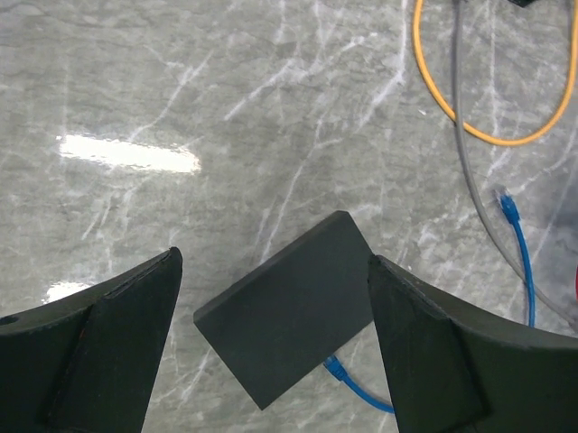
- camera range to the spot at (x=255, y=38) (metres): 0.304
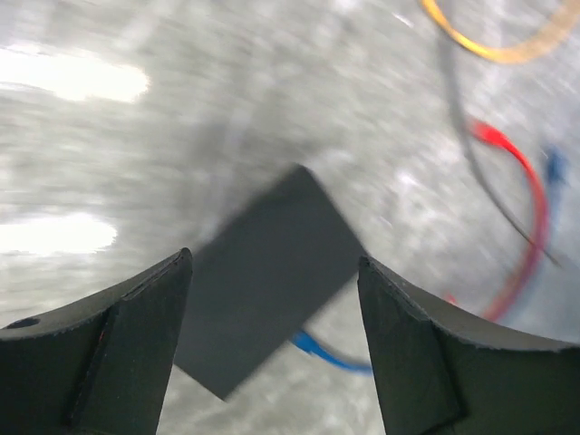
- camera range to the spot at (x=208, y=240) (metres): 0.255
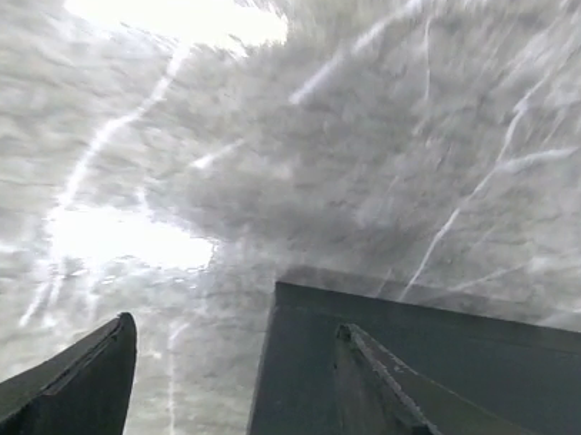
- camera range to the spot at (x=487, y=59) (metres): 0.214
